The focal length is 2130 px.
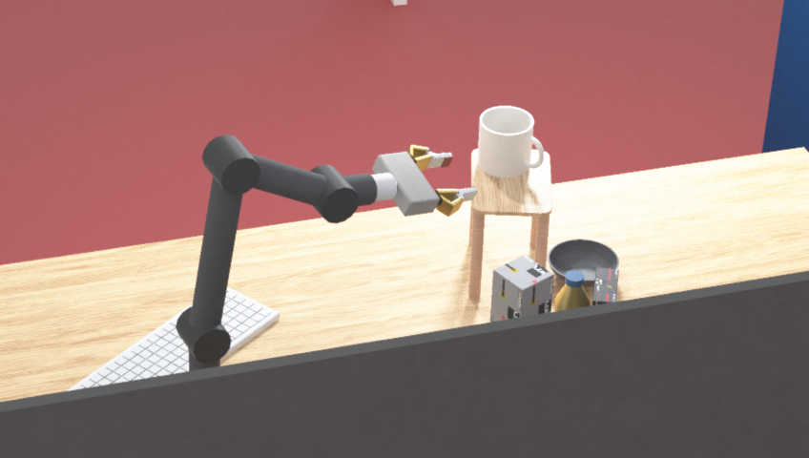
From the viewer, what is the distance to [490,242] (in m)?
3.775

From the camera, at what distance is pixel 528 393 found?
2.883 m

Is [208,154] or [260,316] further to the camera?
[260,316]

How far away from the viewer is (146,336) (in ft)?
11.512

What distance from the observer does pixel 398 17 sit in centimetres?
634.1

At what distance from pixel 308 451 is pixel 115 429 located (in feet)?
0.886

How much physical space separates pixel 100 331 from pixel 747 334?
114.9 cm

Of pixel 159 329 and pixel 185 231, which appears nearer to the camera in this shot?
pixel 159 329

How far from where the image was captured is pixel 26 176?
559.7cm

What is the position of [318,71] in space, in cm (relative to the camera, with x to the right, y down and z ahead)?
(-24.7, -45.1, 607.7)

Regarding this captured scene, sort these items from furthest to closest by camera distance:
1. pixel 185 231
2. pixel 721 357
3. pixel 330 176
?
pixel 185 231 → pixel 330 176 → pixel 721 357

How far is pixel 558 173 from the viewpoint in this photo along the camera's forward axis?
567.6 cm

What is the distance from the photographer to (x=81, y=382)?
11.180 feet

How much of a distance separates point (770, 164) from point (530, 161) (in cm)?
59.6

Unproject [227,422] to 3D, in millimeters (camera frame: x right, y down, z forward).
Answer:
(-229, 250, 2757)

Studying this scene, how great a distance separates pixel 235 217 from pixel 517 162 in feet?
2.073

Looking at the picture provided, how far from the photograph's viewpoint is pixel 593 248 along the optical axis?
3.728 meters
